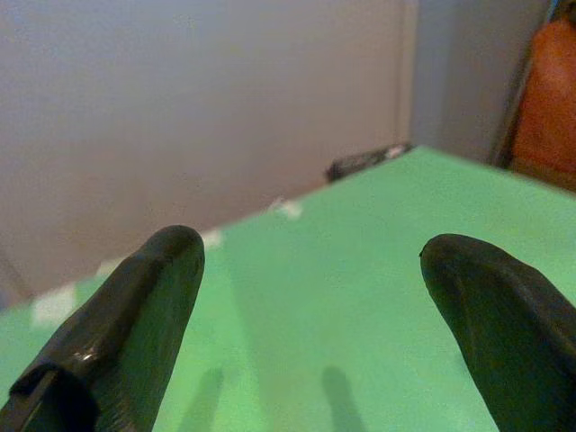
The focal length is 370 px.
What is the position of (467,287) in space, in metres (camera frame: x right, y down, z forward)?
(0.039, 0.016, 0.081)

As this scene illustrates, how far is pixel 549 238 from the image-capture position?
0.318m

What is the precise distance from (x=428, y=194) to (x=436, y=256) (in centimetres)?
33.2

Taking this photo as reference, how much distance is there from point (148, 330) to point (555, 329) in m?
0.070

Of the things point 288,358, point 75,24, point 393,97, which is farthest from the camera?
point 393,97

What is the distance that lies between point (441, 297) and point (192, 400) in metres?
0.201

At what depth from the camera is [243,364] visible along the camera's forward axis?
254 mm

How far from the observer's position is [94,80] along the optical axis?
60.7cm

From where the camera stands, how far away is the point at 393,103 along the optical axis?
864 millimetres

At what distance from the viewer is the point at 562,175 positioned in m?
0.874

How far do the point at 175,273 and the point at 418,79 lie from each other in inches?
35.58

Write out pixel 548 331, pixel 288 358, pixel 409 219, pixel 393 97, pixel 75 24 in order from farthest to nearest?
pixel 393 97 > pixel 75 24 > pixel 409 219 > pixel 288 358 > pixel 548 331

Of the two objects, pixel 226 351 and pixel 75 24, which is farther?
pixel 75 24

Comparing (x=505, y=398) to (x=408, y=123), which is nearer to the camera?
(x=505, y=398)

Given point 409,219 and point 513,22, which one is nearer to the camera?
point 409,219

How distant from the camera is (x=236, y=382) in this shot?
24.3 cm

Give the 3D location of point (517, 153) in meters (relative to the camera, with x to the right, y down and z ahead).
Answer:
(0.609, -0.173, 0.977)

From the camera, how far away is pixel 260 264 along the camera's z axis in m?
0.345

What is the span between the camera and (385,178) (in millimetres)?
448

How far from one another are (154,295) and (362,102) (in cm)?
83.8

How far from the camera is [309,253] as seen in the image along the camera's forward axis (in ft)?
1.140

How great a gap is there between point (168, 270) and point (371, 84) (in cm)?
83.7

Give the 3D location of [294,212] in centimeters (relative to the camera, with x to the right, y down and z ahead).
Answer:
(0.4, -0.5, 41.1)
